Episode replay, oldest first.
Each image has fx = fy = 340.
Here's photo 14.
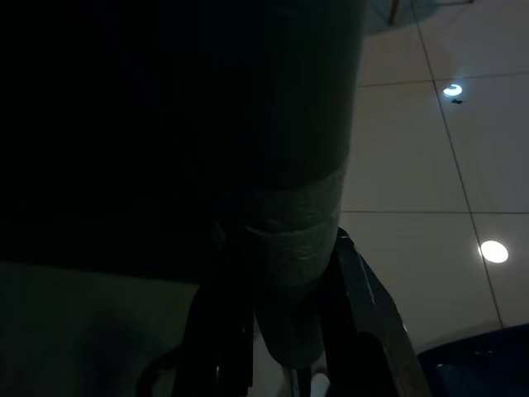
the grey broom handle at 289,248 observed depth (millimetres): 62
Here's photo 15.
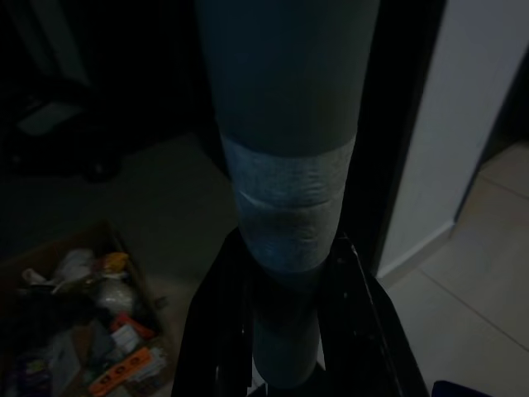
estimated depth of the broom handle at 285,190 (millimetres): 57
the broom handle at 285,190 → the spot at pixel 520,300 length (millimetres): 1063
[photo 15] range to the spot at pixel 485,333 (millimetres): 808
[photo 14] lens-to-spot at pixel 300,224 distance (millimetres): 58
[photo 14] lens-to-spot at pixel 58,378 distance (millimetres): 797
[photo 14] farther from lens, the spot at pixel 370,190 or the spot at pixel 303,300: spot at pixel 370,190
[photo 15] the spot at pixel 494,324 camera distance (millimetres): 821
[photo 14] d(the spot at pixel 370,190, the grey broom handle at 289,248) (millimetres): 861
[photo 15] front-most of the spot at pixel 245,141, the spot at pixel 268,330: spot at pixel 245,141
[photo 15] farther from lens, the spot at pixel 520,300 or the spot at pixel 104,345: spot at pixel 520,300
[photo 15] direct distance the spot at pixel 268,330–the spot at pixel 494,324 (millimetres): 970
